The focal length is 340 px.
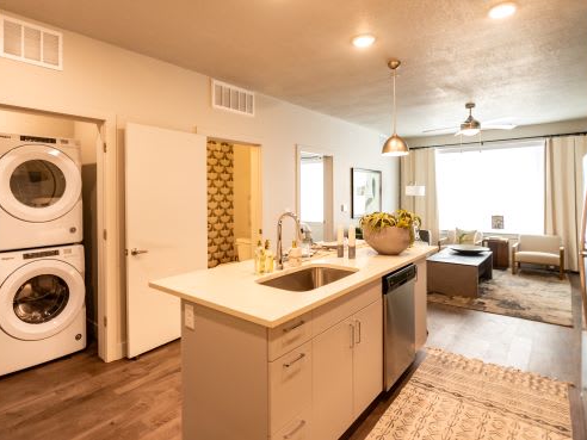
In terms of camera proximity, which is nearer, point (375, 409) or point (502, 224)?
point (375, 409)

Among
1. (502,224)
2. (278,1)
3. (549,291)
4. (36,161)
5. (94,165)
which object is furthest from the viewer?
(502,224)

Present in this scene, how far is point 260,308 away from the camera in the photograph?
4.71ft

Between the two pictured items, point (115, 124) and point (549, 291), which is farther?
point (549, 291)

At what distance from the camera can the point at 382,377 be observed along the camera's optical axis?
90.4 inches

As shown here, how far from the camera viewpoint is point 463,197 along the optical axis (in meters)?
7.25

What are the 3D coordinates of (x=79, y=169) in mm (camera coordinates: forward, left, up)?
(2850, 1838, 429)

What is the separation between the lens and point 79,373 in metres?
2.57

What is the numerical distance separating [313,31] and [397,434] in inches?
109

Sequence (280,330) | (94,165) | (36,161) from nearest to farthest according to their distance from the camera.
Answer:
1. (280,330)
2. (36,161)
3. (94,165)

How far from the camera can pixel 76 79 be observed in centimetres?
252

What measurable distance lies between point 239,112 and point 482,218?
18.4 ft

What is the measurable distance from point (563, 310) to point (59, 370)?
521 centimetres

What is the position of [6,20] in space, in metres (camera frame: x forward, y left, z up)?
(2.18, 1.90, 1.32)

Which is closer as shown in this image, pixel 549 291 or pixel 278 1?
pixel 278 1

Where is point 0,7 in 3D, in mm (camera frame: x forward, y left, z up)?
(2146, 1915, 1387)

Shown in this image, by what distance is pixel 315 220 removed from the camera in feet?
24.5

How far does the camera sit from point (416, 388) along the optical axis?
2.51 metres

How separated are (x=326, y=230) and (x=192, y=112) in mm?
3050

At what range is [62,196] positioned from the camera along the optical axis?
2786 millimetres

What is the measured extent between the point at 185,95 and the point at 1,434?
2.87 m

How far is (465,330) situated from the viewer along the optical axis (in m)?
3.56

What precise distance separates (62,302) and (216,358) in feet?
6.63
